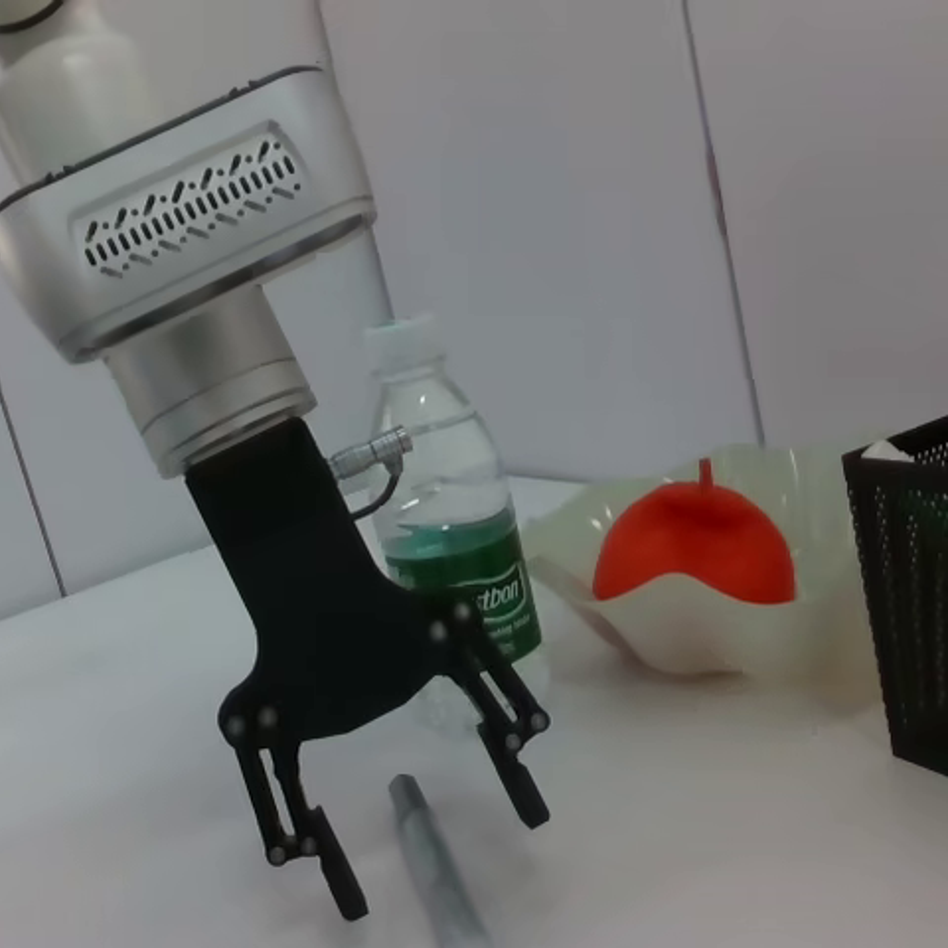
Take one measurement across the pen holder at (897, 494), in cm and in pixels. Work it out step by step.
Real span ≈ 10.8 cm
Edge pixels: (895, 437), (895, 755)
Span in the image = 755 - 437 = 318 px
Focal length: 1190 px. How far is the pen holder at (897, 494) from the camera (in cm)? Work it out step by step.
Distance from the camera = focal length * real span / span in the image = 1190 * 10.8 / 318 = 40.4 cm
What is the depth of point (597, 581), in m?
0.54
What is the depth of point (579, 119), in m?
0.76
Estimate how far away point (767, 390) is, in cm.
69.9
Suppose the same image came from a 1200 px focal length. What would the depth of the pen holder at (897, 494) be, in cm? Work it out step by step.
Distance from the camera = focal length * real span / span in the image = 1200 * 10.8 / 318 = 40.8 cm
